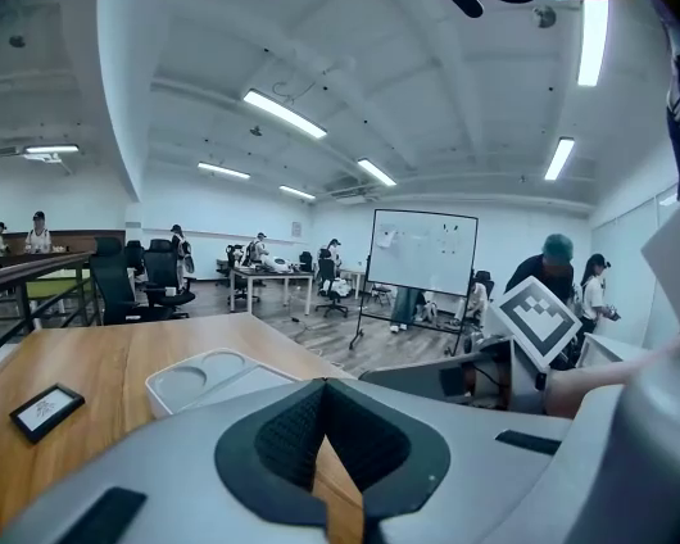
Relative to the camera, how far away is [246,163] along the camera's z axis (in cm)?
466.4

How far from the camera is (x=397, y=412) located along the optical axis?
0.07 meters

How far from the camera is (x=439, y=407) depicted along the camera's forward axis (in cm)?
6.7

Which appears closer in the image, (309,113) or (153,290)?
(153,290)

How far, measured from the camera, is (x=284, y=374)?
34.2 cm

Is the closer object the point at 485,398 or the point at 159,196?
the point at 485,398

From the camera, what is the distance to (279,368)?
49.1cm

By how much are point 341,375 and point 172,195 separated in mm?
6060

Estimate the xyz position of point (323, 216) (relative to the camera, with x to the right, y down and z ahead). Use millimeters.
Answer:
(-568, -2054, 6996)

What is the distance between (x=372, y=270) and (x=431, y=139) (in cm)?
343.2

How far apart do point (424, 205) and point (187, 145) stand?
20.445 feet

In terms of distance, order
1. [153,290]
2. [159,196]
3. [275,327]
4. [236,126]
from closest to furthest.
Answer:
[153,290] → [275,327] → [236,126] → [159,196]

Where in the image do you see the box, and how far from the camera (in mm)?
(218, 376), 293 mm

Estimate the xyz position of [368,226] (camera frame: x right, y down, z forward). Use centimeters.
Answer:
(93.6, -147.3, 622.4)

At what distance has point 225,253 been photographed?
5.38 meters

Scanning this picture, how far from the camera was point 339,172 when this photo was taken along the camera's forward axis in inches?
222.16

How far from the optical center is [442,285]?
7.617ft

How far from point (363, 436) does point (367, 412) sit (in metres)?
0.01
